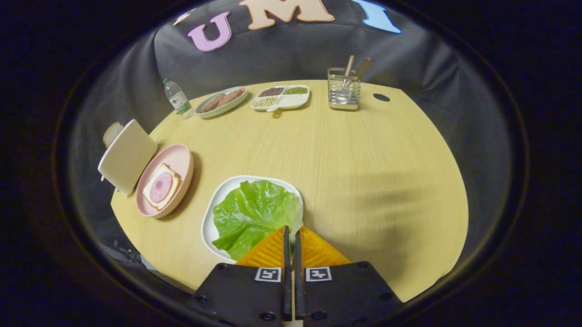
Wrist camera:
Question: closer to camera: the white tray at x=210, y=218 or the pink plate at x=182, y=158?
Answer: white tray

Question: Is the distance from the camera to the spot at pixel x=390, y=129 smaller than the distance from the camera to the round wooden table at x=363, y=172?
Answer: Nope

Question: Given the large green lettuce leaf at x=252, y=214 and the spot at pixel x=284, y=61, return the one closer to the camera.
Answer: large green lettuce leaf at x=252, y=214

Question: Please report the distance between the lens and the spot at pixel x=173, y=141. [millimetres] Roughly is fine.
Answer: 372

